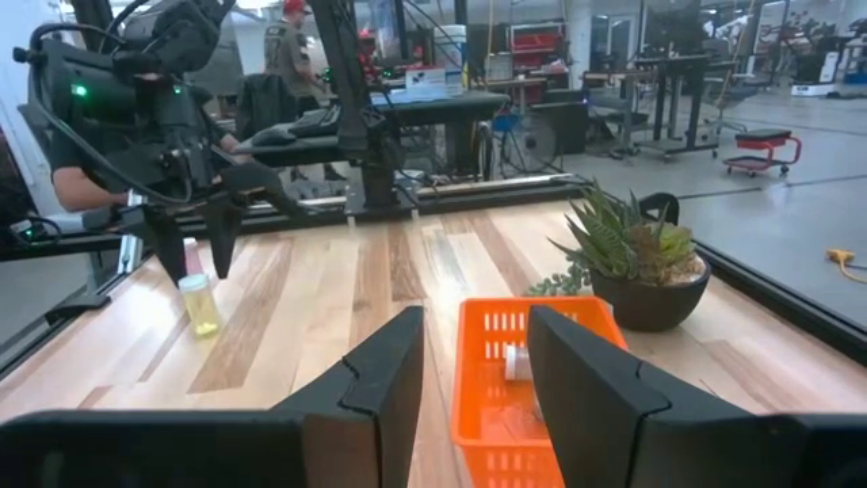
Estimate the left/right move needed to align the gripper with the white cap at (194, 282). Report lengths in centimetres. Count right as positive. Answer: -25.2
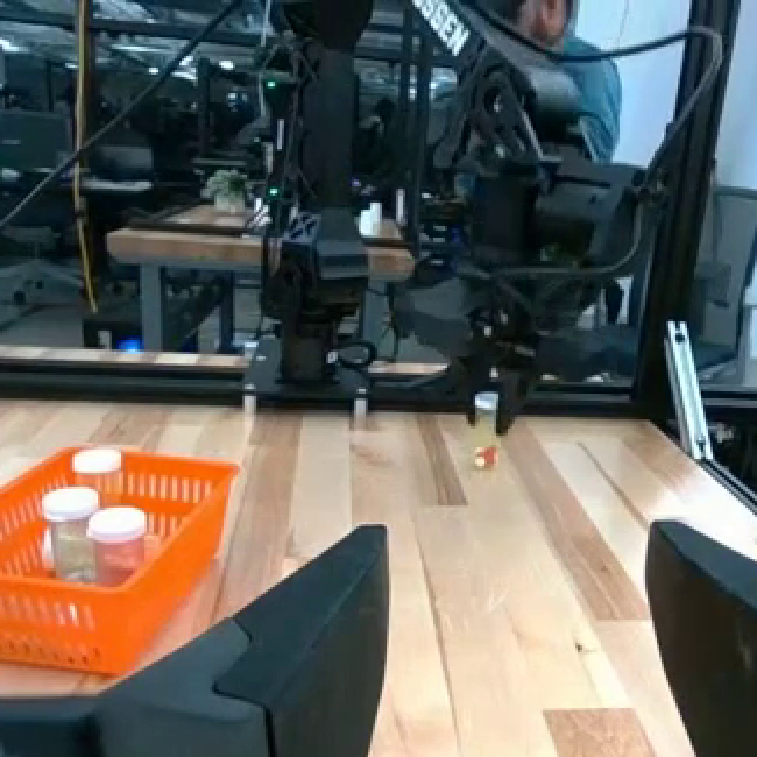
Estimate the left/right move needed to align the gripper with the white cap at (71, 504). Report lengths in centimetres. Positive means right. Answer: -20.4
